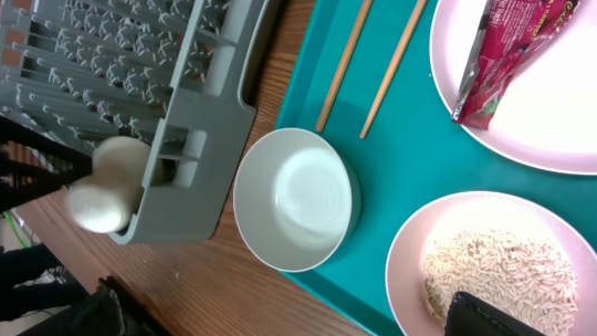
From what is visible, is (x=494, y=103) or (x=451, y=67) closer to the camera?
(x=494, y=103)

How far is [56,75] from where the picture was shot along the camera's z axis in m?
0.566

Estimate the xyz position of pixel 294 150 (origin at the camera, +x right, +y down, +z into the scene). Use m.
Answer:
(-0.004, -0.016, 0.334)

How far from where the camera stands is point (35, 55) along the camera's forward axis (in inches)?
22.58

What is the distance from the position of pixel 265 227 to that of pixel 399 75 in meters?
0.179

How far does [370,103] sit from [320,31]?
8.7cm

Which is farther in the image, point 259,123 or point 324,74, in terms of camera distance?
point 259,123

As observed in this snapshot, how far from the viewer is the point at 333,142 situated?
0.332 meters

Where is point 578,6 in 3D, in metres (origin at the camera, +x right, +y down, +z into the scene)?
(0.175, -0.101, 0.233)

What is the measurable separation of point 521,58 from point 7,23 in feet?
2.326

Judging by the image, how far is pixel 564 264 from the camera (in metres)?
0.221

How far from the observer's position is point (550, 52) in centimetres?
24.1

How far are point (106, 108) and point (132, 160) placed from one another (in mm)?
195

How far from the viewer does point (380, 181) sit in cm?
30.5

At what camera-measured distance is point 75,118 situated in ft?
1.682

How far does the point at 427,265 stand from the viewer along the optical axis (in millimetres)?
270

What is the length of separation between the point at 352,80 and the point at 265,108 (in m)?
0.101

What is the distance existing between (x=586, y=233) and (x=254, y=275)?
0.280 metres

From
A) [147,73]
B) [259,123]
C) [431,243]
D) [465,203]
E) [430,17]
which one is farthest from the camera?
[147,73]

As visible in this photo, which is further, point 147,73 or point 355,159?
point 147,73

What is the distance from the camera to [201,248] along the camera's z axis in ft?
1.390

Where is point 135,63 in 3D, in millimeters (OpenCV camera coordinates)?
(-223, -143, 483)

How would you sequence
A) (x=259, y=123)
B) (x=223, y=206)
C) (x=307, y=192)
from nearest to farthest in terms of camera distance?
(x=307, y=192) < (x=259, y=123) < (x=223, y=206)
